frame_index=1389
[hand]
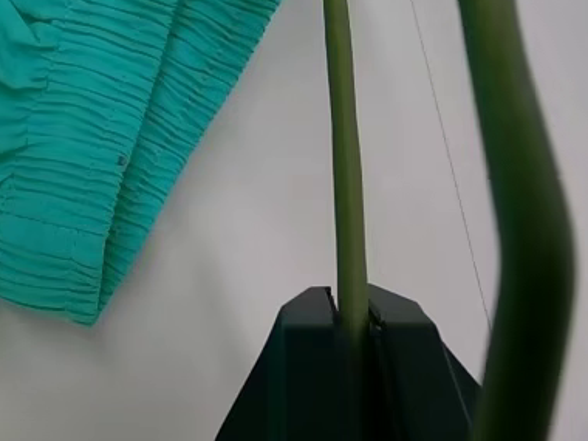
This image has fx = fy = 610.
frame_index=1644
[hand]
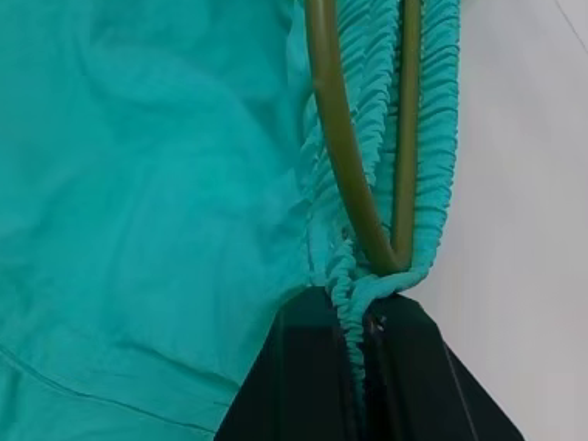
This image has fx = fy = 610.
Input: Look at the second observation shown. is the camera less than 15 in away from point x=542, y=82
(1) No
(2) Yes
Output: 2
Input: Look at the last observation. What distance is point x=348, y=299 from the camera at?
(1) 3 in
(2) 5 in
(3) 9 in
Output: 1
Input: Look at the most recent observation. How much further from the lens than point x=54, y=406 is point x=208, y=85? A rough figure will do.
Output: 2 in
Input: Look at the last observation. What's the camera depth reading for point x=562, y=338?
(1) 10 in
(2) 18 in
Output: 1
